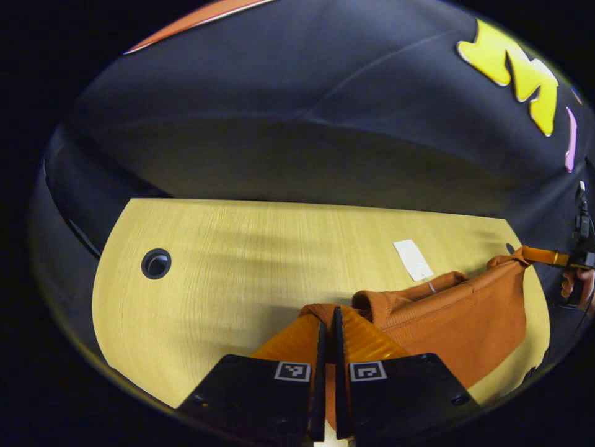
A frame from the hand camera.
Guess how far the table at column 219, row 274 is from the lens. Report lengths in meters. 0.283
Guess how far pixel column 352, row 151 is from the lens. Report lengths in meters. 0.250
What's the camera depth reading for pixel column 261, row 300 (meters)? 0.260
How much distance separates the camera from pixel column 254, row 117 (meters)? 0.206
Compute the depth of pixel column 468, row 193 in camera coordinates. Report lengths in meters. 0.315
What's the distance from my viewpoint to pixel column 408, row 146 (meters)? 0.234
Pixel column 376, row 238 is further than pixel column 207, row 262 by how much (meters)? 0.055
Quick check: how far is pixel column 207, row 262 from the table at column 219, row 274 (meters)? 0.033
